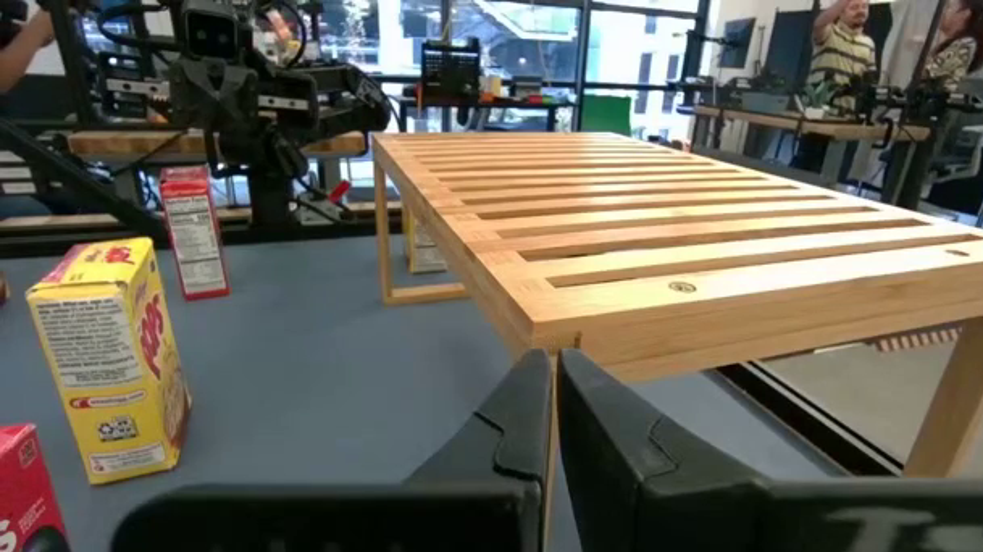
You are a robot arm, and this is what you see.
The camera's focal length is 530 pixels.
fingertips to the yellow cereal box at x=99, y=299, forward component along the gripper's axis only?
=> Something like 144 millimeters.
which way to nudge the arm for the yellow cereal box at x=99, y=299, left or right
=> Pretty sure it's left.
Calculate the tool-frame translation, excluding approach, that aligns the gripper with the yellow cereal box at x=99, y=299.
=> Shift 217 millimeters to the left and 41 millimeters down.
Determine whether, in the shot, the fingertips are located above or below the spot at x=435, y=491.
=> In the shot, the fingertips are above the spot at x=435, y=491.
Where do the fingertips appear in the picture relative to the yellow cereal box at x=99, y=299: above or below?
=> The fingertips appear below the yellow cereal box at x=99, y=299 in the picture.
